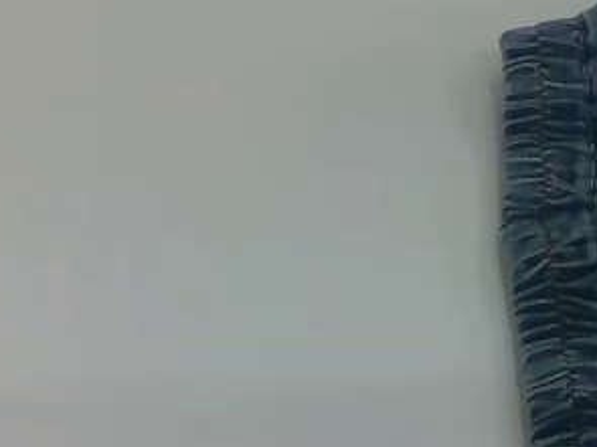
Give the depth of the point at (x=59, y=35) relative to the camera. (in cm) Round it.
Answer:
~65 centimeters
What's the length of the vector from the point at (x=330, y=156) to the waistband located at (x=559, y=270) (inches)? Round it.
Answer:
~5 inches
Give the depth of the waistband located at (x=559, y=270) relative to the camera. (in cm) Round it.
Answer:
~50 centimeters
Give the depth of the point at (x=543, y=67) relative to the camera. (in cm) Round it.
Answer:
~57 centimeters
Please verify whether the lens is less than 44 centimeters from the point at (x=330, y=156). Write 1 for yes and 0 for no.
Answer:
0
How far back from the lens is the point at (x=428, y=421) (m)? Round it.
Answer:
~0.49 meters
